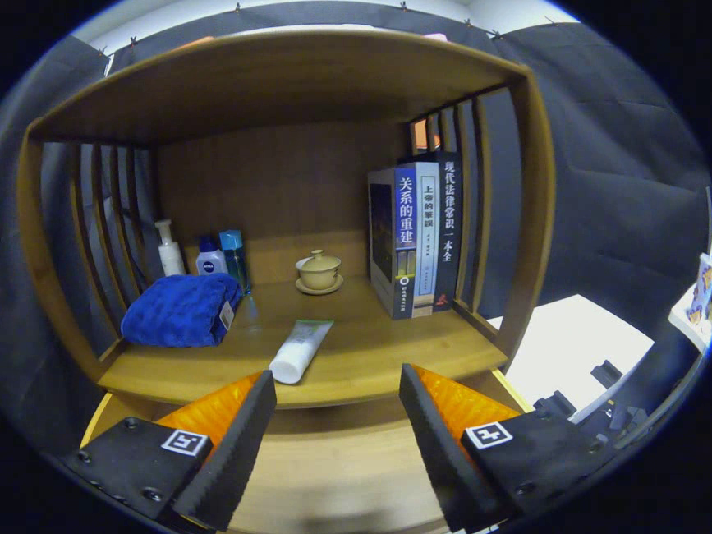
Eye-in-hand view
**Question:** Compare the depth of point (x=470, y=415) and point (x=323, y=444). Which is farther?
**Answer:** Point (x=323, y=444).

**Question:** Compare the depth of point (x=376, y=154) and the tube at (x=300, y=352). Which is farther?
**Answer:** Point (x=376, y=154).

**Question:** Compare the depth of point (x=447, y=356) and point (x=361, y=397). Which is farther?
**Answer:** Point (x=447, y=356).

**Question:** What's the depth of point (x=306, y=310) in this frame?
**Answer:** 0.509 meters.

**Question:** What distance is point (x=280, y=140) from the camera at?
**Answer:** 0.511 meters.

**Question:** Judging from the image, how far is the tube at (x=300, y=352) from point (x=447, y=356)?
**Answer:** 0.205 meters.

